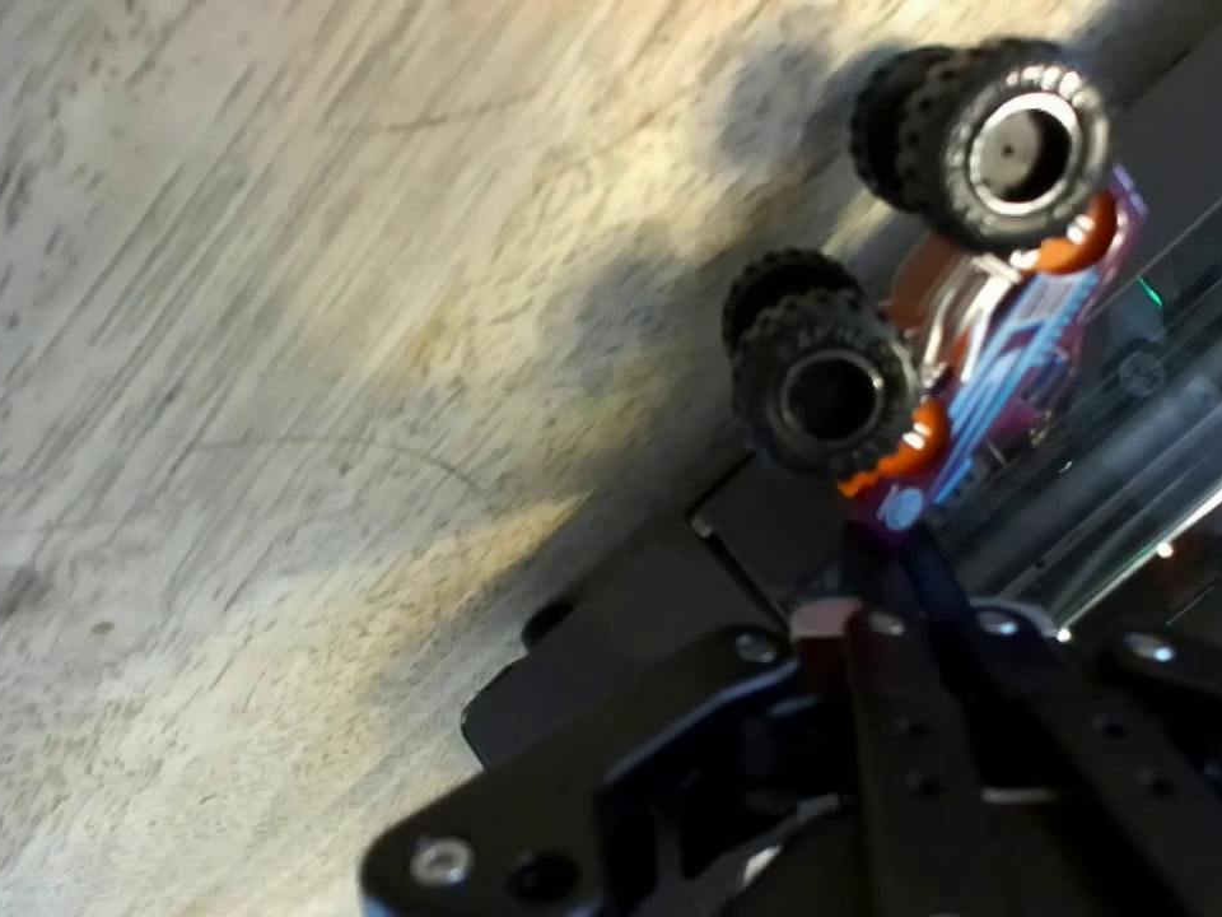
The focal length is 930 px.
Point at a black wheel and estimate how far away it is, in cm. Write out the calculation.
Location: (825, 380)
Edge pixels: (749, 333), (898, 445)
Apparent size = sqrt((898 - 749)**2 + (445 - 333)**2) = 186 px
Actual size ~ 2.9 cm
Distance = focal length * actual size / apparent size = 930 * 2.9 / 186 = 14.5 cm
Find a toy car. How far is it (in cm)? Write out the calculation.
Location: (899, 392)
Edge pixels: (809, 475), (1078, 70)
Apparent size = sqrt((1078 - 809)**2 + (475 - 70)**2) = 486 px
Actual size ~ 6.7 cm
Distance = focal length * actual size / apparent size = 930 * 6.7 / 486 = 12.8 cm
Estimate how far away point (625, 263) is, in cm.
16.4
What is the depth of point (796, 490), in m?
0.197
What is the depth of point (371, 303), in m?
0.138
